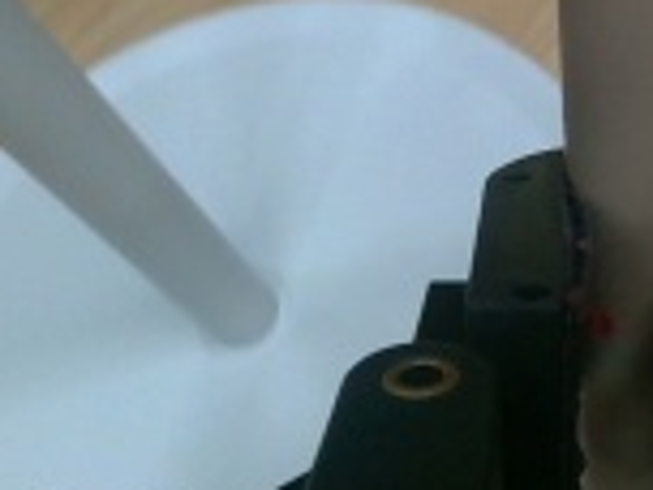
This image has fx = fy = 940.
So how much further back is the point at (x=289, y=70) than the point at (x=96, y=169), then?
0.100 m
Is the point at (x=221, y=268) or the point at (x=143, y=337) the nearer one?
The point at (x=221, y=268)
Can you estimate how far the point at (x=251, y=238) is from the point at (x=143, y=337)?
0.037 m
